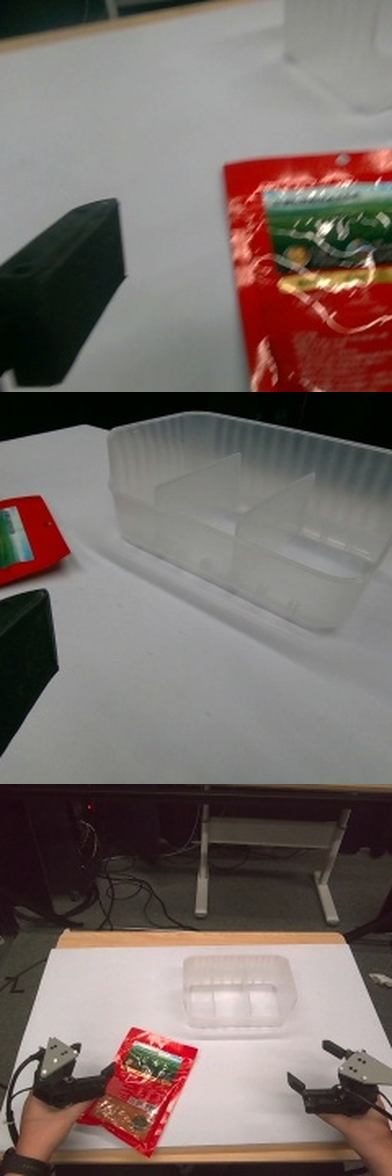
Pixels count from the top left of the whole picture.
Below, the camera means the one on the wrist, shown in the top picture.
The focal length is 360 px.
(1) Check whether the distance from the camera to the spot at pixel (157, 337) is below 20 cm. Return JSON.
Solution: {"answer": true}
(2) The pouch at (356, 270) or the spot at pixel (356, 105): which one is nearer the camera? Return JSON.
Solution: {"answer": "pouch at (356, 270)"}
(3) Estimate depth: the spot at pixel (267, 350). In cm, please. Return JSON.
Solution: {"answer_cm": 15.7}
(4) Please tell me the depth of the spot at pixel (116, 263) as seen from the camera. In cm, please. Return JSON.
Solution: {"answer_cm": 9.5}
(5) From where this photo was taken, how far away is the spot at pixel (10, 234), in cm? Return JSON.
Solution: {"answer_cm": 21.9}
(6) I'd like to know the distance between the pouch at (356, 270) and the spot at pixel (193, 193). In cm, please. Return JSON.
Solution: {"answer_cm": 10.8}
